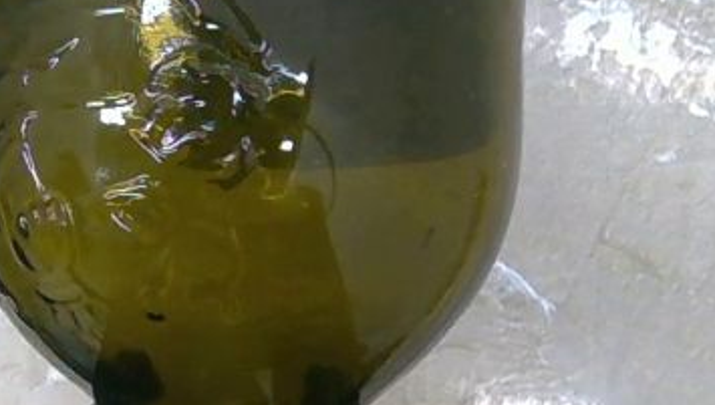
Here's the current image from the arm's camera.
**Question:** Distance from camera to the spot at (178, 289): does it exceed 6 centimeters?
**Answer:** Yep.

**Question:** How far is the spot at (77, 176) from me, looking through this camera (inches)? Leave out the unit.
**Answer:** 3.7

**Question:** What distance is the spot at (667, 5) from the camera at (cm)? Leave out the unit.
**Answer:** 23.0

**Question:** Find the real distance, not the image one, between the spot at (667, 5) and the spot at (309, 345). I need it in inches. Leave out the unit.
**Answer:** 6.5

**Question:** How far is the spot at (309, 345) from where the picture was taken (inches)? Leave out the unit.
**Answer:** 3.9

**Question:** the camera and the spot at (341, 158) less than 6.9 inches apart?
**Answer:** Yep.

